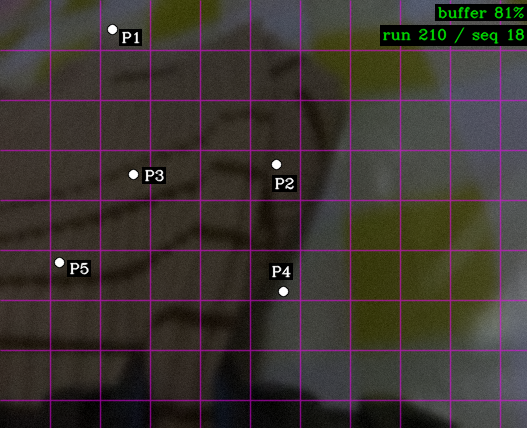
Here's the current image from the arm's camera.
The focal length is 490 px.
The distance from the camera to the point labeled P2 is 17.6 cm.
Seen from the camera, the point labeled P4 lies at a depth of 18.6 cm.
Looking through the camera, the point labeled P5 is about 16.9 cm away.
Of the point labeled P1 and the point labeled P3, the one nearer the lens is the point labeled P3.
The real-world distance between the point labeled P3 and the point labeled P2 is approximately 5.4 cm.
